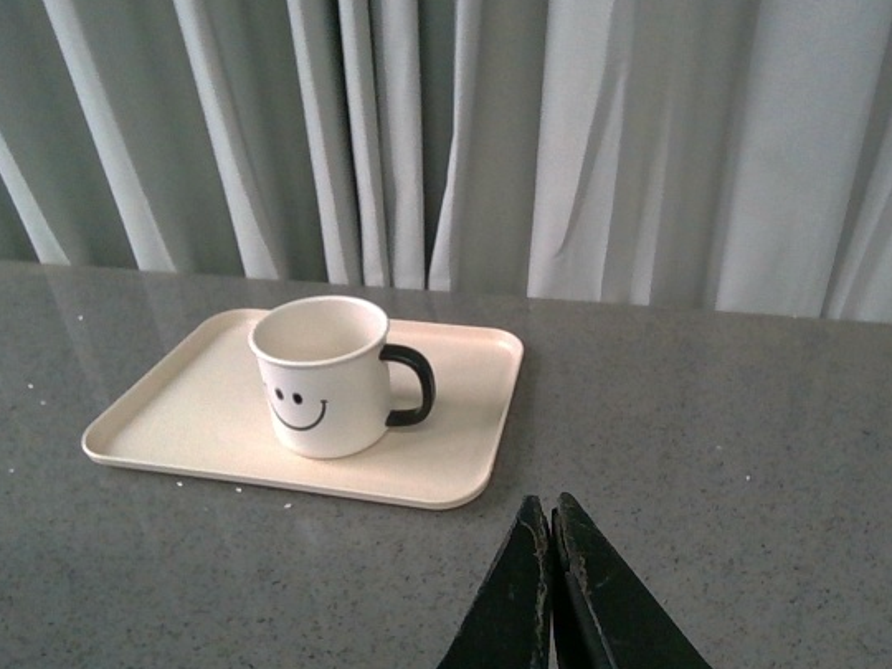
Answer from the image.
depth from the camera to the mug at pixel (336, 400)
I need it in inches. 17.3 in.
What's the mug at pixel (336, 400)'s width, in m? 0.102 m.
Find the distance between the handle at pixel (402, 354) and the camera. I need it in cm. 45.3 cm.
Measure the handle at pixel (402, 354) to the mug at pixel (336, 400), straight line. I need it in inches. 2.1 in.
